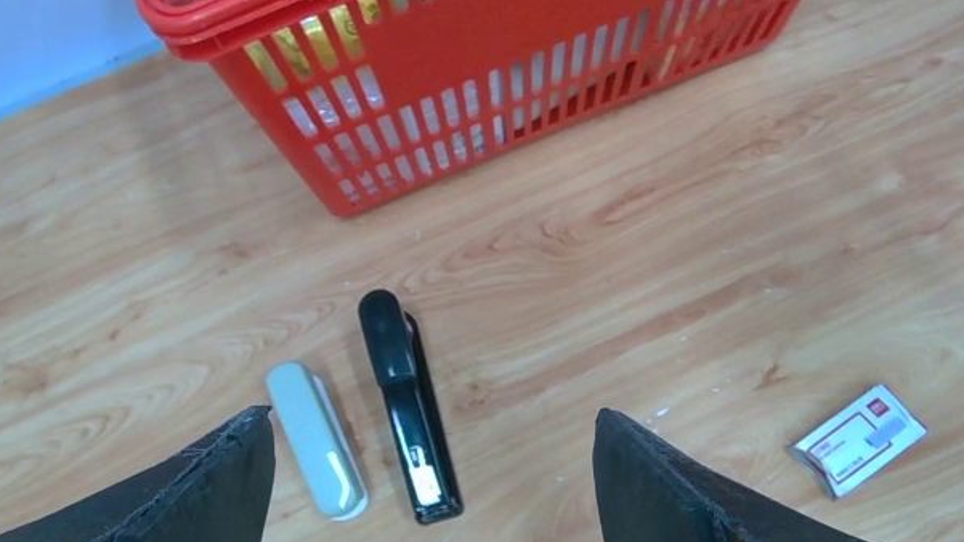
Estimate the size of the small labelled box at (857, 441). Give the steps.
Actual span ~ 6.9 cm
Opposite edges: (817, 472), (904, 406)
Span in pixels = sqrt((904 - 817)**2 + (472 - 406)**2) = 109 px
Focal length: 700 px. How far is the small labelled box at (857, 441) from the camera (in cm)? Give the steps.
Depth = focal length * actual span / span in pixels = 700 * 6.9 / 109 = 44.3 cm
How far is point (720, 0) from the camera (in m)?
0.464
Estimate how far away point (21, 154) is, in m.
0.621
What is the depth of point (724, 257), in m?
0.489
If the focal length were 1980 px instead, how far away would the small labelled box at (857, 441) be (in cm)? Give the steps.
Depth = focal length * actual span / span in pixels = 1980 * 6.9 / 109 = 125.3 cm
